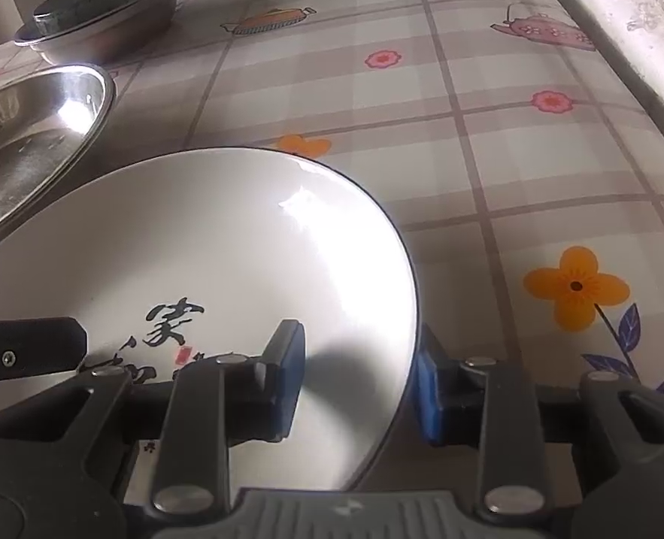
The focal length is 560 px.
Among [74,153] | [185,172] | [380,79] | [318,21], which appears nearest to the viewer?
[185,172]

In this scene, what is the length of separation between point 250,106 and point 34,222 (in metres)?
0.151

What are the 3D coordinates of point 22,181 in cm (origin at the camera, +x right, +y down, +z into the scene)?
(-19.4, -5.0, 31.0)

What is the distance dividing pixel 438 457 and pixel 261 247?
0.093 metres

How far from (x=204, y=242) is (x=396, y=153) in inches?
3.96

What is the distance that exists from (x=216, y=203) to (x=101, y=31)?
0.904 ft

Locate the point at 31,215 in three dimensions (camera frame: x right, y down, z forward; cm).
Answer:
(-12.7, -2.0, 21.3)

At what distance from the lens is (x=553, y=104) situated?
0.838 ft

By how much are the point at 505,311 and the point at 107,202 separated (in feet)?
0.507

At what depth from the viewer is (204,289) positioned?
193 millimetres

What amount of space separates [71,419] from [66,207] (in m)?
0.151

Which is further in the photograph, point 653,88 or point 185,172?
point 653,88

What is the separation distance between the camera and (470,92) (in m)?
0.275

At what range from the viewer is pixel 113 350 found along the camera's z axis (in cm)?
18.3

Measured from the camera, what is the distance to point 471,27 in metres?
0.329

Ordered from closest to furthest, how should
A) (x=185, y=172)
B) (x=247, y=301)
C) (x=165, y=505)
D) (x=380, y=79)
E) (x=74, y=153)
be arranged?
1. (x=165, y=505)
2. (x=247, y=301)
3. (x=185, y=172)
4. (x=74, y=153)
5. (x=380, y=79)

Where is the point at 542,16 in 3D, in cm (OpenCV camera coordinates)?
(14.3, -16.8, 33.3)

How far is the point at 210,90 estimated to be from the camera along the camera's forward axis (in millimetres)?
336

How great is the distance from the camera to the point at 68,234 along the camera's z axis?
0.206 meters

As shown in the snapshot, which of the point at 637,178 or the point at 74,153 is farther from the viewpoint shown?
the point at 74,153

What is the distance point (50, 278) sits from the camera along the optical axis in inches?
7.83

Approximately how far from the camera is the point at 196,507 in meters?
0.059

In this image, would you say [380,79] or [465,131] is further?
[380,79]
